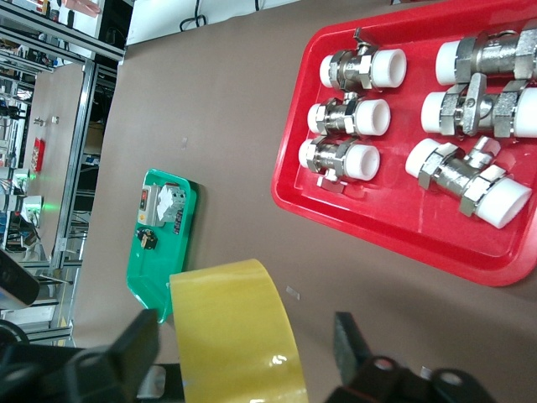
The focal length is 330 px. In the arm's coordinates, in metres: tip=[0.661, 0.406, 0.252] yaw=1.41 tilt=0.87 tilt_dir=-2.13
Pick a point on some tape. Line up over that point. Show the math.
Tape: pixel (238, 336)
Where the gripper would land: (249, 321)
Offset right in the image ≈ 0.005 m, after correcting for the viewing angle (in raw pixels, the point is left of the landing spot)
Offset up in the image ≈ -0.005 m
Image right, in the arm's axes = (cos(yaw), sin(yaw)) = (cos(1.41), sin(1.41)) = (0.160, 0.987)
Image up, in the arm's axes = (-sin(yaw), cos(yaw)) = (-0.987, 0.160)
Move = offset right · image right + offset up · image up = 0.005 · (0.160, 0.987) + (-0.005) · (-0.987, 0.160) = (0.006, 0.004) m
Target = tip + move = (0.661, 0.406) + (0.006, 0.004) = (0.667, 0.410) m
Distance to move = √(0.006² + 0.004²) = 0.007 m
Already lined up (within 0.02 m)? 0.007 < 0.02, so yes
